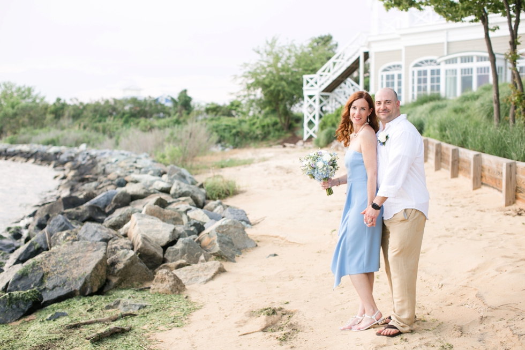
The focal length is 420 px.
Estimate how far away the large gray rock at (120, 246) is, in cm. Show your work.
Opposite edges: (106, 252), (131, 242)
Actual size ≈ 36.6 cm
Apparent size = √((131 - 106)² + (252 - 242)²) = 27 px
Distance from the camera = focal length × actual size / apparent size = 420 × 36.6 / 27 = 569.3 cm
